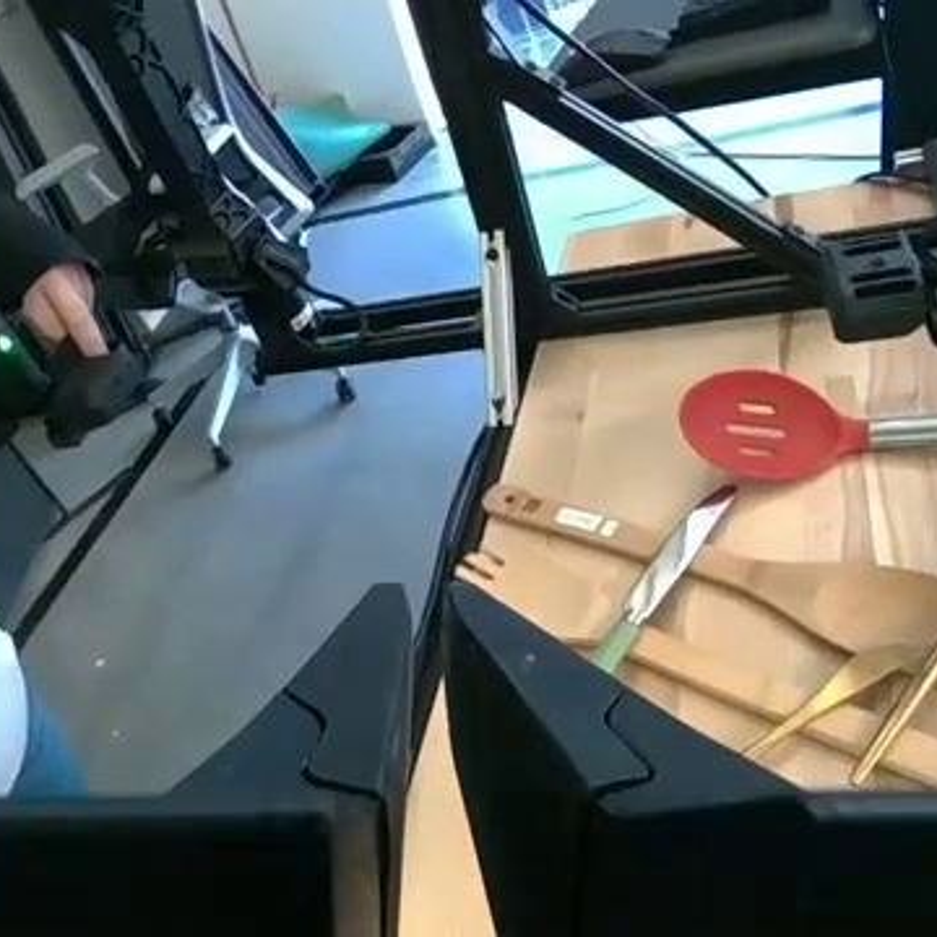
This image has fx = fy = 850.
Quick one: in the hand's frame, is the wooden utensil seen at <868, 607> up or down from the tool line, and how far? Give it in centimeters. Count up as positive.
-15.9

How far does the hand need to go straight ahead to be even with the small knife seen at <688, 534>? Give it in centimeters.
35.8

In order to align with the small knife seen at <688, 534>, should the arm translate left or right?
right

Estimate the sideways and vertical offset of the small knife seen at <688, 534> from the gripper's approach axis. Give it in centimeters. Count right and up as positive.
[18.9, -15.6]

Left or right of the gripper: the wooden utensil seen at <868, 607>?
right

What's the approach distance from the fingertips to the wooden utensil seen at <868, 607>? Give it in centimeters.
27.7

